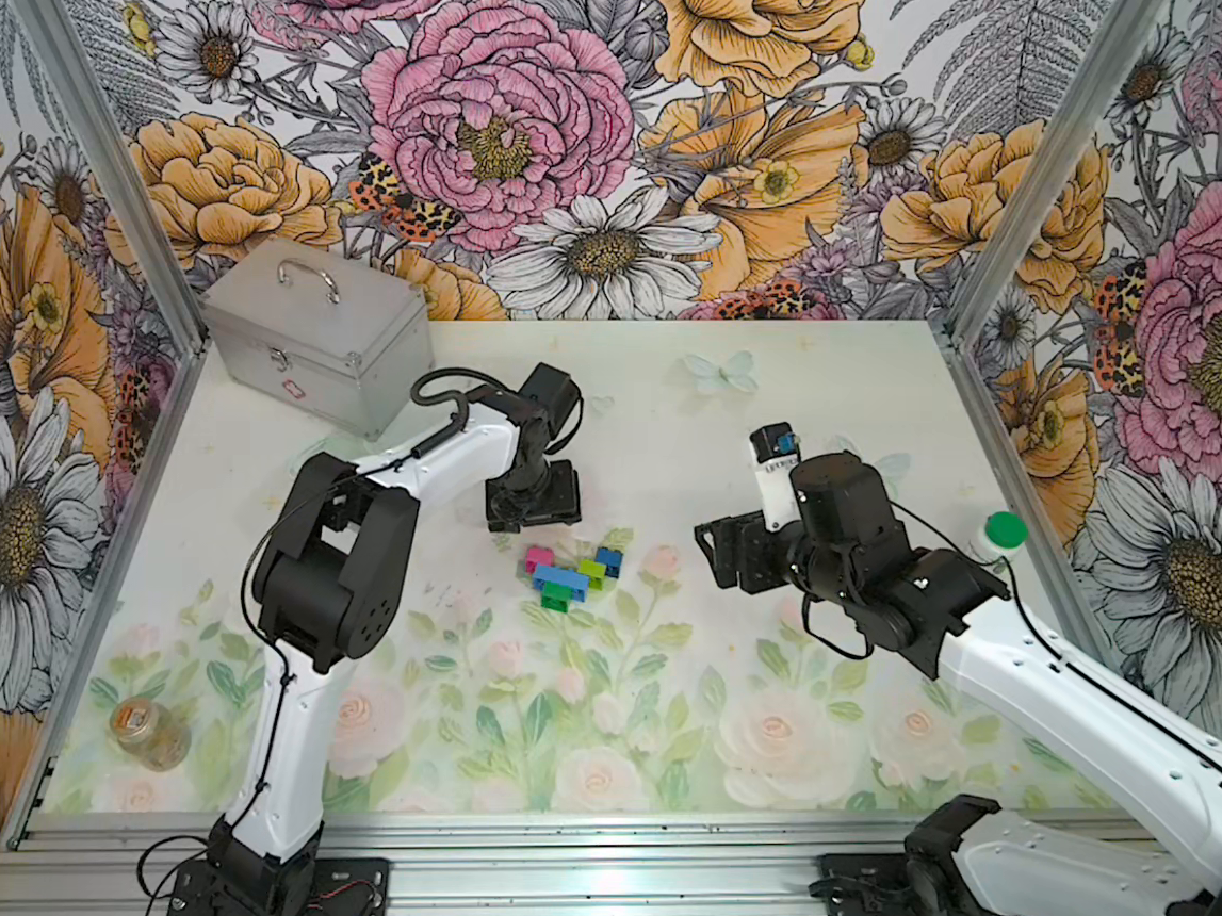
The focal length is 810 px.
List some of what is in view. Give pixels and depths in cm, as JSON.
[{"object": "silver metal case", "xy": [332, 334], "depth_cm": 102.4}, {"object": "small glass jar", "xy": [144, 730], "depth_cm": 77.1}]
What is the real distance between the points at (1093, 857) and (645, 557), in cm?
52.1
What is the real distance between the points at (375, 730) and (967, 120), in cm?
101.3
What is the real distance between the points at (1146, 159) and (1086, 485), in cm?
38.7
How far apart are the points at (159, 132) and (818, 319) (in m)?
0.972
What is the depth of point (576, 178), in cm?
107.7
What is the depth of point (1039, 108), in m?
1.007
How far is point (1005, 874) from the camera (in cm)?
60.5
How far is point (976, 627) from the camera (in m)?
0.541
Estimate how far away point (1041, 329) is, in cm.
109.6
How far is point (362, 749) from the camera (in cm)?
84.4
